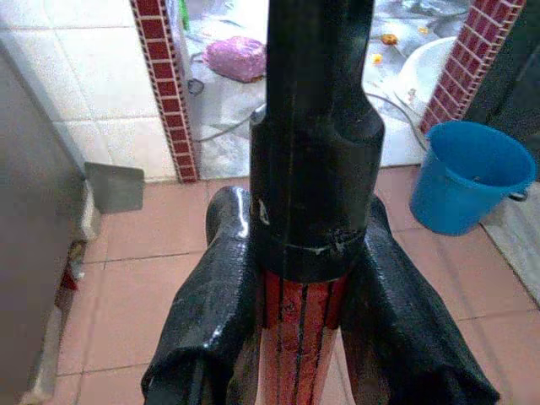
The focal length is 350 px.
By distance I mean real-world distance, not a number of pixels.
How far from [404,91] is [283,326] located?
1.400 m

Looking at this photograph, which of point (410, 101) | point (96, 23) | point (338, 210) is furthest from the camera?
point (410, 101)

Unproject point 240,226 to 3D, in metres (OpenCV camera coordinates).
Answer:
(-0.007, 0.005, 0.076)

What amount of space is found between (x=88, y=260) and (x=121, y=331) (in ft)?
0.713

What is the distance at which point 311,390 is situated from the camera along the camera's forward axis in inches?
3.86

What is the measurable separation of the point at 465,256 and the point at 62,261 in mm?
1003

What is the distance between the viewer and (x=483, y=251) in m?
0.912

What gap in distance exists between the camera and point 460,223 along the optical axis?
0.894m

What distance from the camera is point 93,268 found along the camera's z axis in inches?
34.05

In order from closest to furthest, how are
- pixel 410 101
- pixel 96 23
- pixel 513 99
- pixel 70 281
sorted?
1. pixel 96 23
2. pixel 70 281
3. pixel 513 99
4. pixel 410 101

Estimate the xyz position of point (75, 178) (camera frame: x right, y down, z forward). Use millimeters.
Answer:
(-521, -62, 907)

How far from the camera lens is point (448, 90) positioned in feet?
3.467

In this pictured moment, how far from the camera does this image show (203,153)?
44.92 inches

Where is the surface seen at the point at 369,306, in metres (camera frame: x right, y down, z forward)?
(0.017, 0.018, 0.060)

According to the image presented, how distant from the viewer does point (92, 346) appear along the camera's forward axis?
0.756m

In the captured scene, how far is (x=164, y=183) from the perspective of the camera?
1042 millimetres

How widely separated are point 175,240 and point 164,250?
3.7 cm

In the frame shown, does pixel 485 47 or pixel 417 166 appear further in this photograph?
pixel 417 166

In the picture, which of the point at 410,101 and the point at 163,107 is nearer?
the point at 163,107

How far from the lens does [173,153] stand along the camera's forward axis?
0.973 metres

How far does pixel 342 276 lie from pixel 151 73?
33.58 inches

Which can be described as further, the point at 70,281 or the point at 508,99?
the point at 508,99

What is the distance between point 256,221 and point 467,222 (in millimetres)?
977
